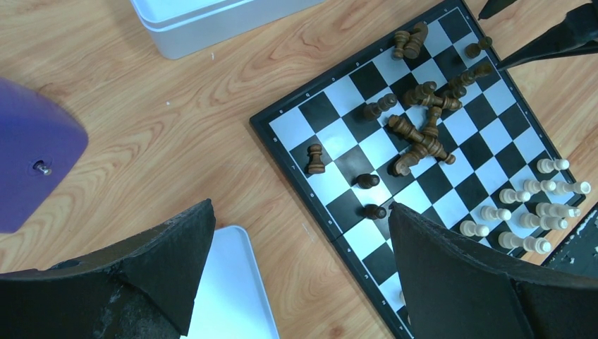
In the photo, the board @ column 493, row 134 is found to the right of the gripper.
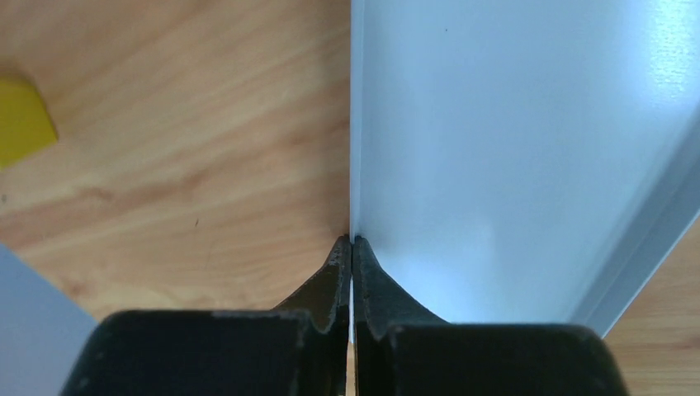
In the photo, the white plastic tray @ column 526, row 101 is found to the right of the gripper.
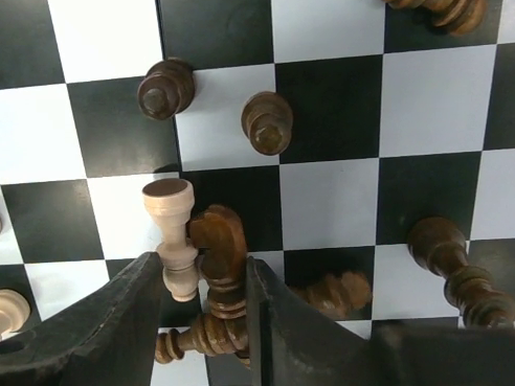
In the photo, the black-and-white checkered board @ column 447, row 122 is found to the right of the gripper.
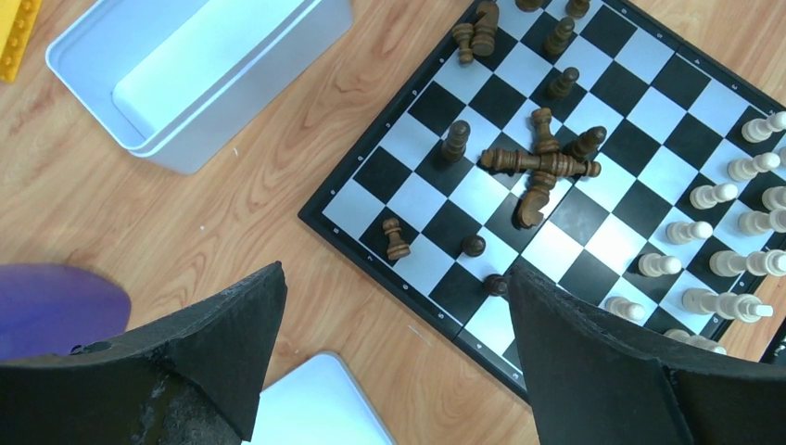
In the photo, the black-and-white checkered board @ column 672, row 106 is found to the right of the gripper.
